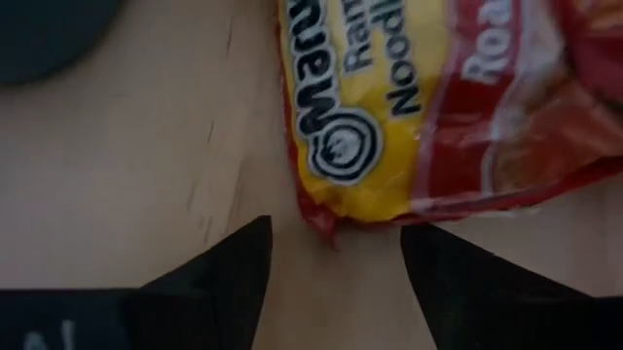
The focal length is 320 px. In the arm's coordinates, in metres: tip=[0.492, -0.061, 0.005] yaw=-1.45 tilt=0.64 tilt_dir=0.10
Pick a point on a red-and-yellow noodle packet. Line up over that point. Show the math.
Red-and-yellow noodle packet: pixel (453, 118)
Going straight down, the gripper lands at: (343, 233)
Error right in the image ≈ 0.025 m
Error up in the image ≈ 0.025 m
Image right, in the arm's axes = (cos(yaw), sin(yaw)) = (cos(-1.45), sin(-1.45)) = (0.121, -0.993)
Image up, in the arm's axes = (-sin(yaw), cos(yaw)) = (0.993, 0.121)
Move = error right × image right + error up × image up = 0.025 × (0.121, -0.993) + 0.025 × (0.993, 0.121) = (0.028, -0.022) m
Target = tip + move = (0.492, -0.061) + (0.028, -0.022) = (0.520, -0.083) m
Distance to move = √(0.028² + (-0.022)²) = 0.036 m
Lined up before moving (within 0.02 m)? 0.036 ≥ 0.02, so no
